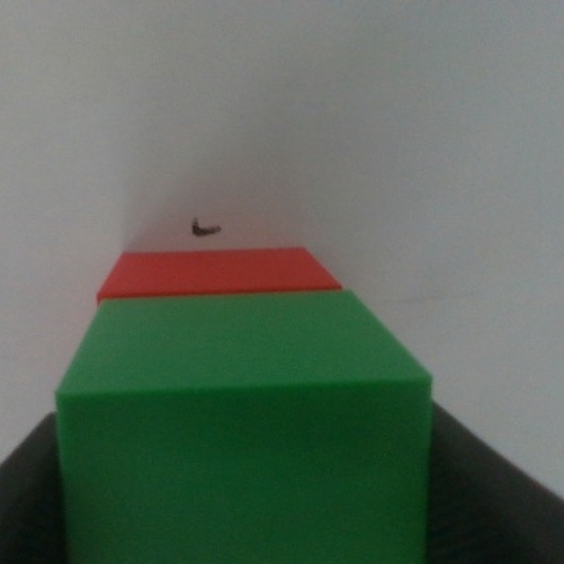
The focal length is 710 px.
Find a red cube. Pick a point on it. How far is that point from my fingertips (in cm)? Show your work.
Where the fingertips would meet: at (254, 456), depth ≈ 11.9 cm
Red cube: at (216, 270), depth ≈ 15.7 cm
Forward = object depth - fingertip depth = 15.7 - 11.9 = 3.8 cm
Right of the fingertips ≈ -0.7 cm
Down from the fingertips ≈ -3.2 cm
Total distance = √(forward² + right² + down²) = √(3.8² + (-0.7)² + (-3.2)²) = 5.0 cm
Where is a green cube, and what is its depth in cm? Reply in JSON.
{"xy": [248, 423], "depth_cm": 9.1}
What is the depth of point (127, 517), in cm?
9.4
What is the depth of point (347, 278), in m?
0.18
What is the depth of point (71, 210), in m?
0.17
